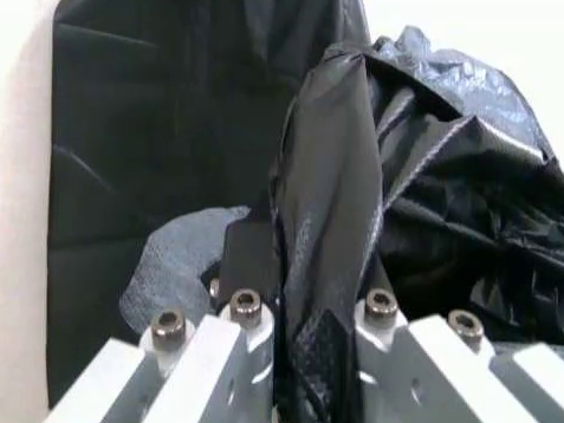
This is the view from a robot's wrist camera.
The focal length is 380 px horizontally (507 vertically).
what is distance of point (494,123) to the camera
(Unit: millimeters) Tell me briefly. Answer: The distance from the camera to point (494,123) is 179 millimeters.
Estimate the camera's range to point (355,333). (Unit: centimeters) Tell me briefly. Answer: The camera is separated from point (355,333) by 9.2 centimeters.
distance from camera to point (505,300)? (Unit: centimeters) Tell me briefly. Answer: The camera sees point (505,300) at a depth of 20.2 centimeters.
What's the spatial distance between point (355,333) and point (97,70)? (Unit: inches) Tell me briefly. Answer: The straight-line distance between point (355,333) and point (97,70) is 9.0 inches.
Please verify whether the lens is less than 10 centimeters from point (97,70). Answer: No
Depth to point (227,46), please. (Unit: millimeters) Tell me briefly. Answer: Point (227,46) sits 294 millimeters from the camera.
